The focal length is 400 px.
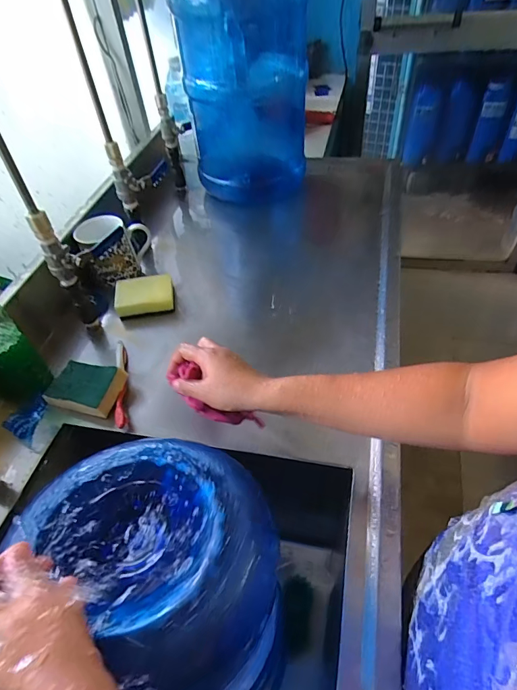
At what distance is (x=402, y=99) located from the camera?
2.28 metres

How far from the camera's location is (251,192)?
37.14 inches

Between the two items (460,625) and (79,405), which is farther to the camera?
(79,405)

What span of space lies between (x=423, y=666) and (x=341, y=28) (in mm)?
1819

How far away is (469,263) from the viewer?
205.0cm

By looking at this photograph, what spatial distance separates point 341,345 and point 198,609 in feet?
1.53

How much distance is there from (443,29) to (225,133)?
36.77 inches

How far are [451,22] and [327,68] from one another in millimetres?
410

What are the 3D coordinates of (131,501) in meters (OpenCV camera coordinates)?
(-0.121, 0.152, 0.368)

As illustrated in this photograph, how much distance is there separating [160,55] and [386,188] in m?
0.69

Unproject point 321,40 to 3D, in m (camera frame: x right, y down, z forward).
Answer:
(0.218, -1.006, 1.486)

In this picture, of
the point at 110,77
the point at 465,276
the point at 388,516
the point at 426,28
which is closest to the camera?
the point at 388,516

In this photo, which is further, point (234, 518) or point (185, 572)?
point (234, 518)

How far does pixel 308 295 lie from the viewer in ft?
2.53

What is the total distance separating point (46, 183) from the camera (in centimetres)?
83.3

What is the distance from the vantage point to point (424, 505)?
122.9 centimetres

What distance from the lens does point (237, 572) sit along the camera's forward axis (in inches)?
12.17

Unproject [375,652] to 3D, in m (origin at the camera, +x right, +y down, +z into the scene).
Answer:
(0.119, 0.312, 0.360)

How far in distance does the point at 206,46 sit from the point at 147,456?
2.628 ft

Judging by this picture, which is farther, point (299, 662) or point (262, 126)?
point (262, 126)

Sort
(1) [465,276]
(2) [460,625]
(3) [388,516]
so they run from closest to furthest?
(2) [460,625], (3) [388,516], (1) [465,276]

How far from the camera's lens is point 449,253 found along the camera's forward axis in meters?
2.06

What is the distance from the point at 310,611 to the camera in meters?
0.66
